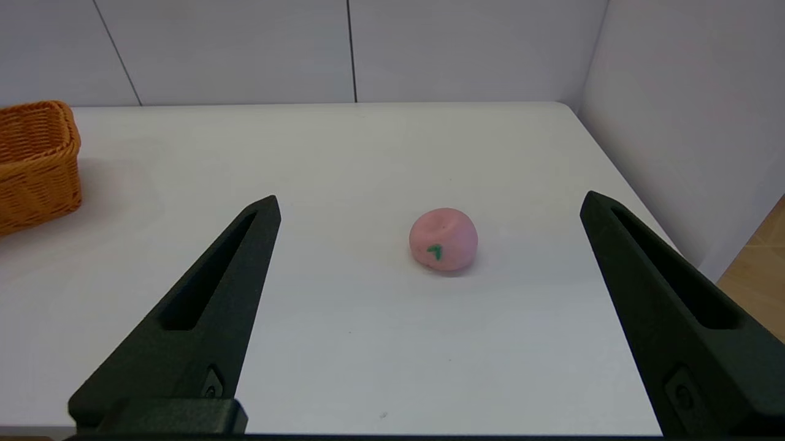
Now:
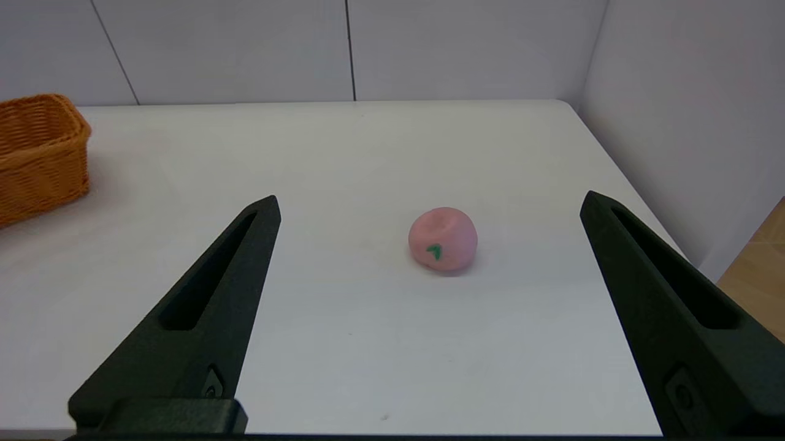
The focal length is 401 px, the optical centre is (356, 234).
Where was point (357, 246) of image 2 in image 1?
[357, 246]
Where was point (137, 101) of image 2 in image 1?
[139, 102]
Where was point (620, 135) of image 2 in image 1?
[620, 137]
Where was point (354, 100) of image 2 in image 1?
[356, 102]
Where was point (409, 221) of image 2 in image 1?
[409, 221]
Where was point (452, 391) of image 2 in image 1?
[452, 390]
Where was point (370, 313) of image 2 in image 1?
[370, 313]
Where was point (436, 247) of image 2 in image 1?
[437, 248]
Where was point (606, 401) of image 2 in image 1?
[606, 401]
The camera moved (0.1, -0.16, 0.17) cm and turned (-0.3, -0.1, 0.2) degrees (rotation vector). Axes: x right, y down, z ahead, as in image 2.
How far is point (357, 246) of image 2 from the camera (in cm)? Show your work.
Same point in image 1: (357, 246)
Lens distortion: small
With the camera's turn undone = (357, 246) rotated by (0.3, 0.1, -0.2) degrees = (358, 244)
Shift in y = 244 - 246 = -2 px, too small to triangulate
Depth by eye ≈ 40.3 cm
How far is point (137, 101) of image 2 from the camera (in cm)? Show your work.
Same point in image 1: (139, 102)
Lens distortion: too large to triangulate
Depth by eye ≈ 65.0 cm
